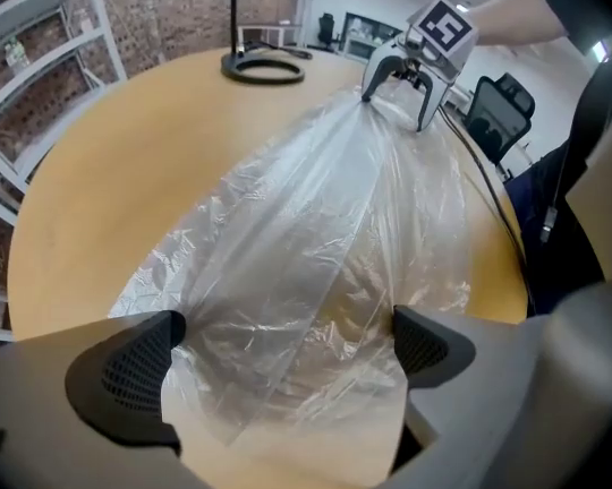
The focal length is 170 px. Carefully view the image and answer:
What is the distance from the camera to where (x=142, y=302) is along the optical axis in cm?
8.9

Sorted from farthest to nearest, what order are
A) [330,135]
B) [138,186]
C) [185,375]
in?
[330,135]
[138,186]
[185,375]

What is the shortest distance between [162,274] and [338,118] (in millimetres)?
265

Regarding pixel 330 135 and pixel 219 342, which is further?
pixel 330 135

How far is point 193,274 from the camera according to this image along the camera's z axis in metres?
0.099

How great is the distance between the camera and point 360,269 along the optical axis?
12.4 cm

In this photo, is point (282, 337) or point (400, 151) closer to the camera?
point (282, 337)

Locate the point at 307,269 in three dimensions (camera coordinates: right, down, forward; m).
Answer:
(0.001, 0.018, 0.119)

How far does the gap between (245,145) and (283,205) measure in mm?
81

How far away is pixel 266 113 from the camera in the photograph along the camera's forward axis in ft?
0.579

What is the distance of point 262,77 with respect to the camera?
0.657ft

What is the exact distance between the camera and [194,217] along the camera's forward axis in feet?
0.362

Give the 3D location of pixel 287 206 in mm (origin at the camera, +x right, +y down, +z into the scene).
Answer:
(-15, -30, 134)

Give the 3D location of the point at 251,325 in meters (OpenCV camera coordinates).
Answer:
(-0.029, 0.045, 0.087)

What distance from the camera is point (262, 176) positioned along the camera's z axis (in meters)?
0.135

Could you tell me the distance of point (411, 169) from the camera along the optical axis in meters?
0.186

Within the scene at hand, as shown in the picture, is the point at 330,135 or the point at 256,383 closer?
the point at 256,383

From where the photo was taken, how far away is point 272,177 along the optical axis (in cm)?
13.6

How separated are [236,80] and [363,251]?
335mm

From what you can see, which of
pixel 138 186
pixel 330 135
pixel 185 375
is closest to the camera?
pixel 185 375

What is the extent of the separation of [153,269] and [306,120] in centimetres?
22.7

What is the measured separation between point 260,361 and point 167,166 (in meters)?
0.177

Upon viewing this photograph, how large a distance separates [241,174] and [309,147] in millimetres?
77
